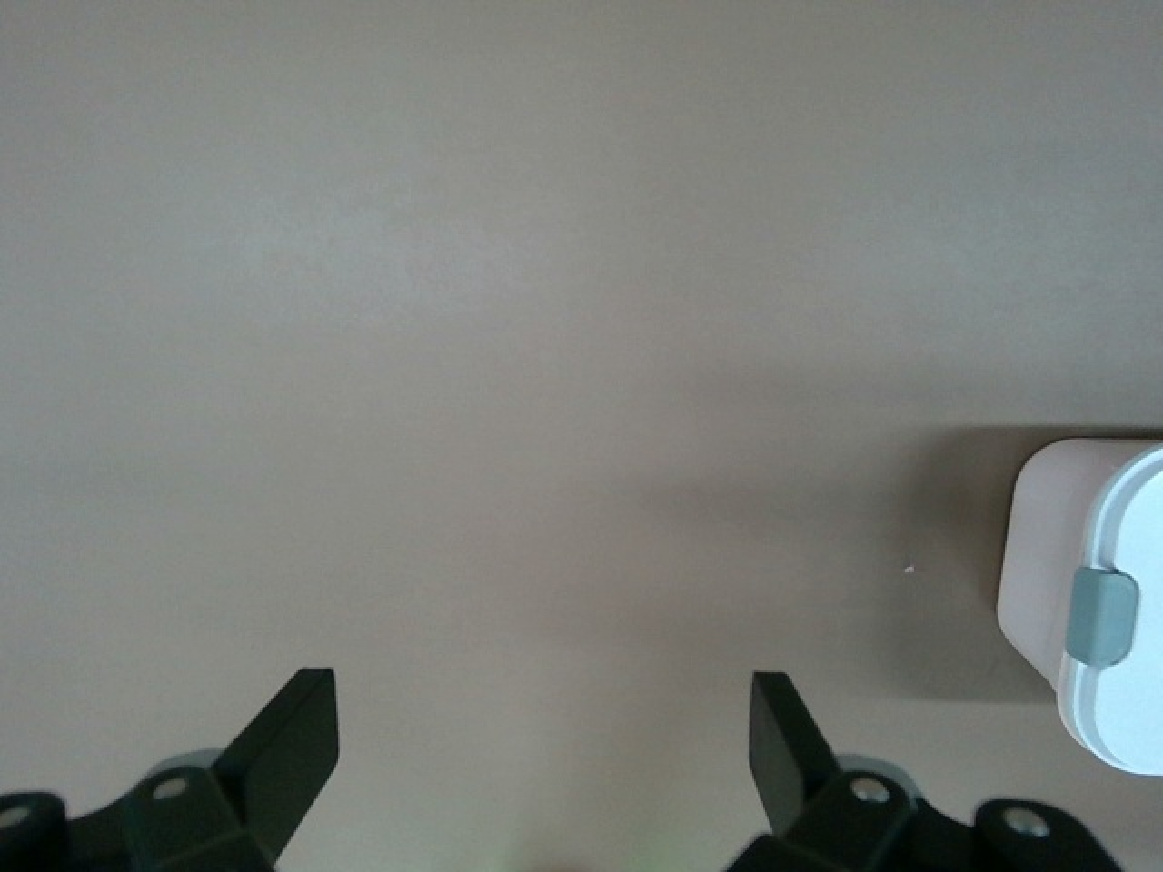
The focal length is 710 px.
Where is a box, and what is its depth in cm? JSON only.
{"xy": [1094, 611], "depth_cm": 46.0}
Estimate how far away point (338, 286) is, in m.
0.584
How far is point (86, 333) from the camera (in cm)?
59.4
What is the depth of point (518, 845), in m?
0.684
